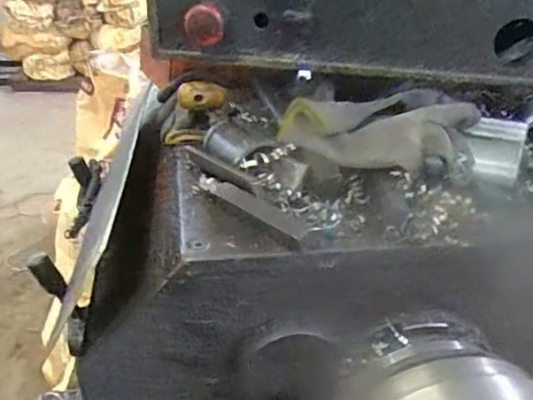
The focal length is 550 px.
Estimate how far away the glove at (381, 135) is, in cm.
53.6
